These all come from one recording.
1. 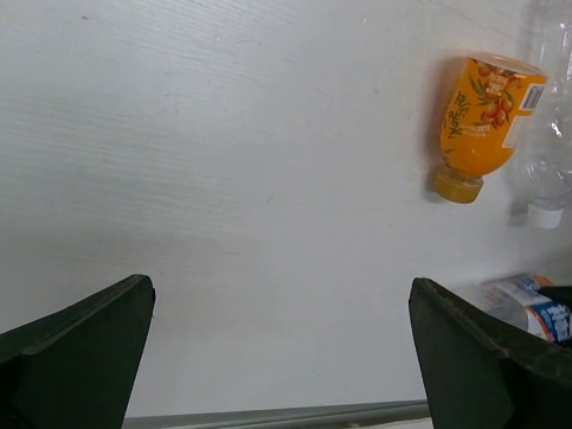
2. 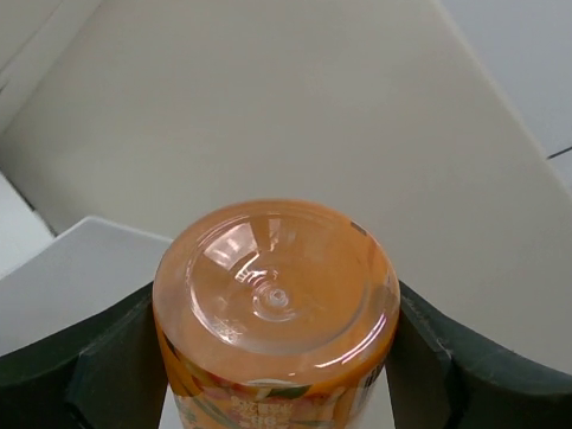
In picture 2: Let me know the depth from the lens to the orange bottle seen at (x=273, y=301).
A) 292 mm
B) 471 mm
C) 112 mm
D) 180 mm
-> C
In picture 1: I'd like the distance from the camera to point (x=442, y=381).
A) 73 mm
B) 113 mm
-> B
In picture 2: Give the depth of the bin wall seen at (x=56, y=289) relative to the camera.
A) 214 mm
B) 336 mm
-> B
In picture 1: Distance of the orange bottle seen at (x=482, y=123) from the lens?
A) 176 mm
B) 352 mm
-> B
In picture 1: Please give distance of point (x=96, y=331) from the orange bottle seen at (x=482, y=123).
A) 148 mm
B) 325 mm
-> B
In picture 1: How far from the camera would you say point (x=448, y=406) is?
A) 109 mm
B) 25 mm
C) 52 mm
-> A
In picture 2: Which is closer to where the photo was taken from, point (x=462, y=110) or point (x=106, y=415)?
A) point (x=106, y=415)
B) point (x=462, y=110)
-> A
